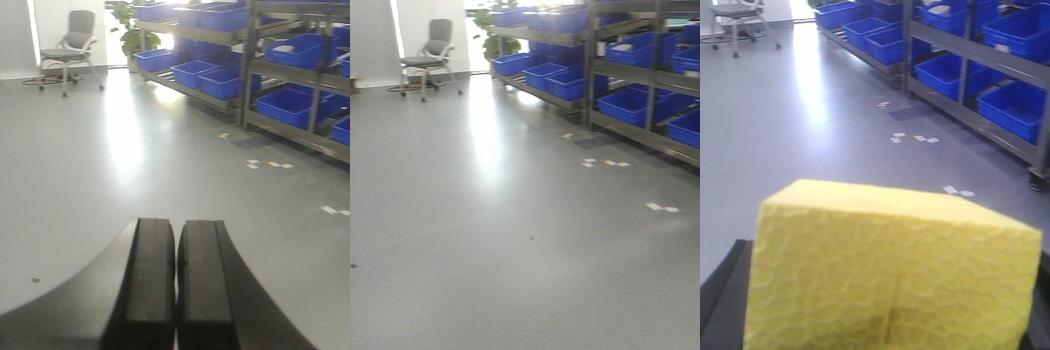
Question: Along the viewing direction, how far away is the yellow foam block seen at (890, 277)? Roughly is fine.
Answer: The camera is 8 centimetres from the yellow foam block seen at (890, 277).

Question: Need the closer of the spot at pixel (892, 60) and the spot at pixel (967, 129) to the camera.
Answer: The spot at pixel (967, 129) is closer to the camera.

Question: What's the z-distance of the spot at pixel (833, 142) from the camera? Roughly is fine.
Answer: Depth: 236 centimetres.

Question: Camera-wise, the spot at pixel (769, 173) or the spot at pixel (853, 132), which is closer?
Answer: Going with the spot at pixel (769, 173).

